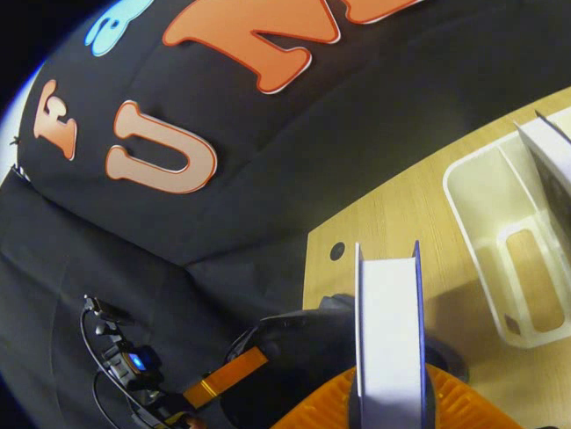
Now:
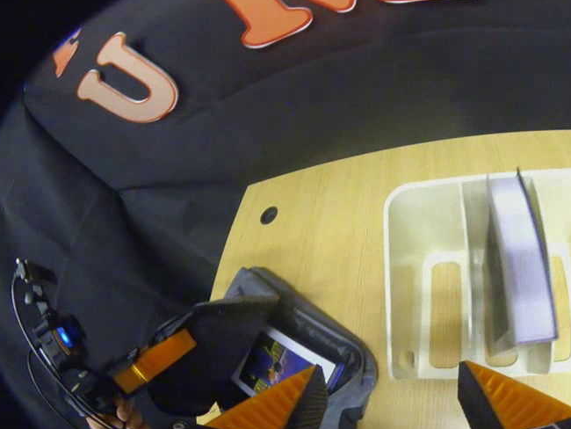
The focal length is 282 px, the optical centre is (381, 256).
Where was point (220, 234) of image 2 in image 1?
[295, 286]
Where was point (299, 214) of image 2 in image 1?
[365, 240]
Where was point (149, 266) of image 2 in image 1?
[234, 327]
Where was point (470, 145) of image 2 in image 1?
[491, 132]
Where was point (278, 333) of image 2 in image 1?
hidden
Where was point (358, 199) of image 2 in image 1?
[417, 208]
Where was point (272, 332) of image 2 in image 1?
hidden
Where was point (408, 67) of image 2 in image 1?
[408, 78]
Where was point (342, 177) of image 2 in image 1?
[394, 195]
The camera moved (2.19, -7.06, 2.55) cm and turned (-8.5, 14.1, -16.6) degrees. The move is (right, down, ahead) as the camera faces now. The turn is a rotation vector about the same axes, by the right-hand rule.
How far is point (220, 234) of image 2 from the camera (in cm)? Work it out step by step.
In image 1: (295, 286)
Lens distortion: too large to triangulate
Depth by eye ≈ 80.7 cm
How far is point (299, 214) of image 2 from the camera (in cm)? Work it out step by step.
In image 1: (365, 240)
Lens distortion: too large to triangulate
Depth by eye ≈ 62.3 cm
